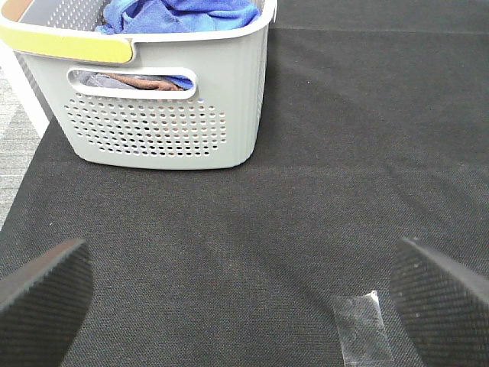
Distance, please: fingertips to the basket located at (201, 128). Use mm. Roughly is fine. Spell it out.
Two hundred ninety-seven millimetres
